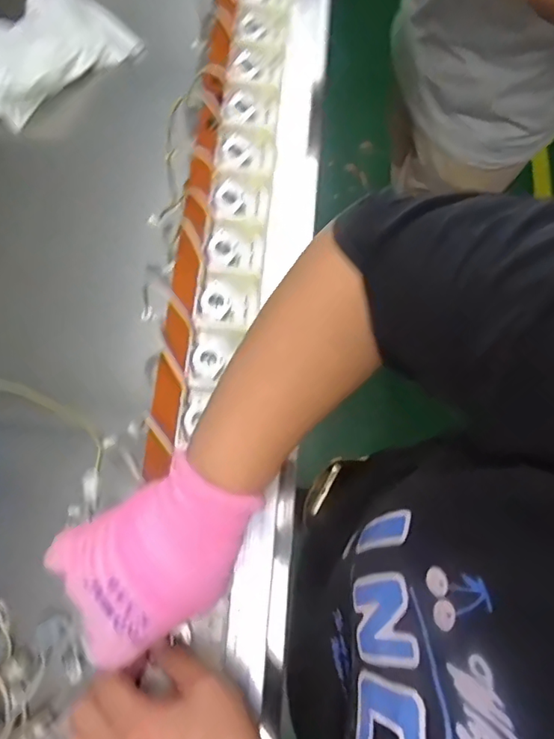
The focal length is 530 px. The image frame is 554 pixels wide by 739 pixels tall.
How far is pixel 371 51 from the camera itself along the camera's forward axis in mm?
1451

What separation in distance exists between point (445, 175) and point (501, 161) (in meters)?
0.091

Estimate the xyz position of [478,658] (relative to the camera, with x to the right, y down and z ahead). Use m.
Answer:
(0.080, 0.115, 0.215)

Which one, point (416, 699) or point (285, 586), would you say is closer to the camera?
point (416, 699)

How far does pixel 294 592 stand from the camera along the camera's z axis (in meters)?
0.499

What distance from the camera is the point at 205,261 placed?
0.439 metres

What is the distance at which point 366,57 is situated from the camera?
58.10 inches

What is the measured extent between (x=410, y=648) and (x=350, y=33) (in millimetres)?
1578

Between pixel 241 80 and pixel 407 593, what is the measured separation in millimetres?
460

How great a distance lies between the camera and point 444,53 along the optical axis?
74.2 cm

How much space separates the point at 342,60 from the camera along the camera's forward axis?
1.481 meters

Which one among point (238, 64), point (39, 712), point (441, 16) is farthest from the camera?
point (441, 16)

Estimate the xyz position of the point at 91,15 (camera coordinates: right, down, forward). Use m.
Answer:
(-0.240, -0.459, 0.688)

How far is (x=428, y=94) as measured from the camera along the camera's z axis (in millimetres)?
802

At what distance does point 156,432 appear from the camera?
0.386 m

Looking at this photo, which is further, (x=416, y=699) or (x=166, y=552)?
(x=166, y=552)

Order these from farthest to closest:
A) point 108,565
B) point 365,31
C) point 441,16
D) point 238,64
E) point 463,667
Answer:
point 365,31
point 441,16
point 238,64
point 108,565
point 463,667

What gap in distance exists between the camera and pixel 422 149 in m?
0.879

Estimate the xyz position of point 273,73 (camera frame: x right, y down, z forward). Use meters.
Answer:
(-0.004, -0.287, 0.517)

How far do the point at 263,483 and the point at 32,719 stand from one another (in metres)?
0.347

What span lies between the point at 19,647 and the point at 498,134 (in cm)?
87.3

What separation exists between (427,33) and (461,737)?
77.3cm

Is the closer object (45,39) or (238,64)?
(238,64)
